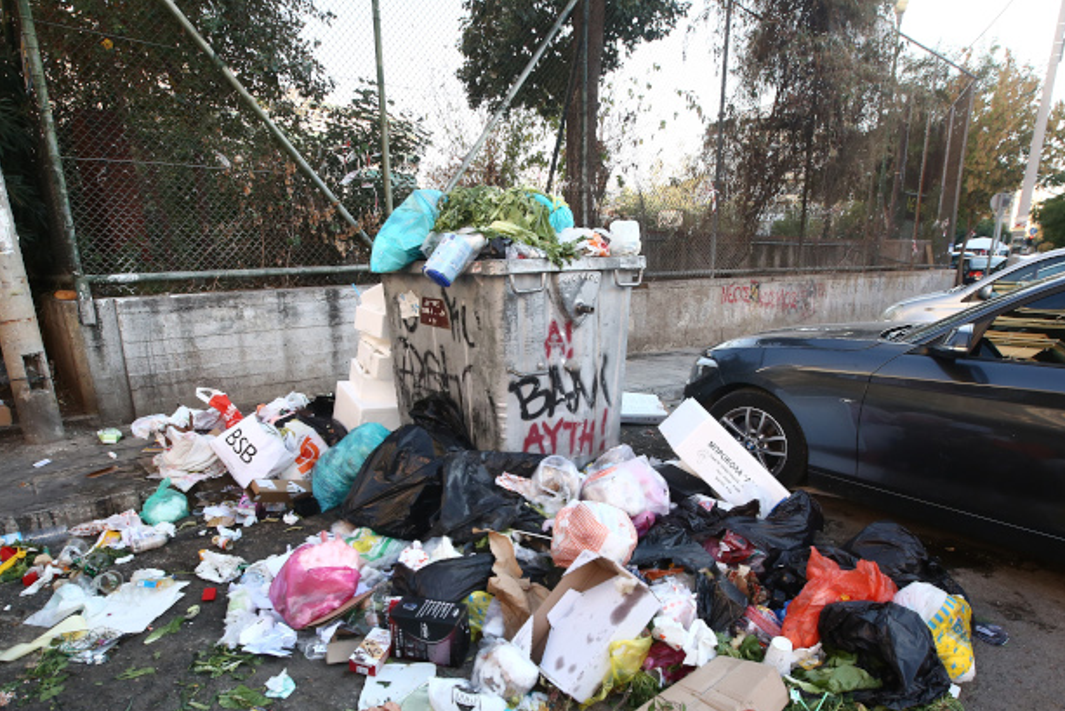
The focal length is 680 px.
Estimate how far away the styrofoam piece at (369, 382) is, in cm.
489.8
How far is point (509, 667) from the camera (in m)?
2.443
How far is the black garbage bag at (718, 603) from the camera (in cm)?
281.1
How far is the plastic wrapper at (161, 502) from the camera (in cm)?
401.2
